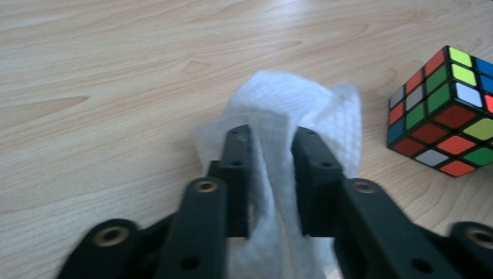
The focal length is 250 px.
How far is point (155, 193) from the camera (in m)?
0.134
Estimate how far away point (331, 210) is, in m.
0.078
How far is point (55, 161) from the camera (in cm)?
13.1
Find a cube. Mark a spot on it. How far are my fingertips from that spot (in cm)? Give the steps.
Where the fingertips would meet: pixel (268, 156), depth ≈ 11.4 cm
Cube: pixel (441, 105), depth ≈ 14.7 cm
Ahead = object depth - fingertip depth = 14.7 - 11.4 = 3.3 cm
Right of the fingertips ≈ 10.5 cm
Down from the fingertips ≈ -2.8 cm
Total distance = sqrt(ahead^2 + right^2 + down^2) = sqrt(3.3^2 + 10.5^2 + (-2.8)^2) = 11.4 cm
